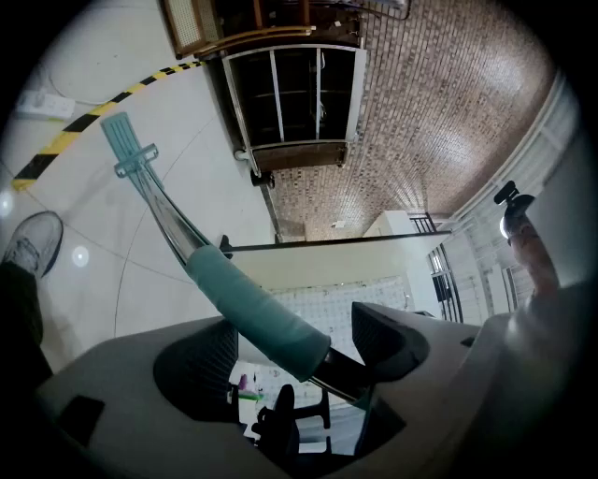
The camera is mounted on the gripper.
(1) distance camera the mop handle located at (251, 304)
Tell me briefly.
Solution: Roughly 9 centimetres from the viewpoint.
(2) Let me check the distance from the surface at (393, 170) to the mop handle located at (251, 304). Answer in a sentence.
Solution: I get 266 centimetres.
(3) Please tell me the depth of the surface at (365, 149) as seen from the camera. Answer in a sentence.
Solution: It's roughly 160 centimetres from the lens.
(4) Find the distance between the surface at (410, 245) and the camera. Tell me briefly.
Solution: Close to 93 centimetres.
(5) Estimate how far the surface at (370, 214) lies from the surface at (281, 183) in the physical scene. Answer in a sentence.
Solution: That's roughly 212 centimetres.
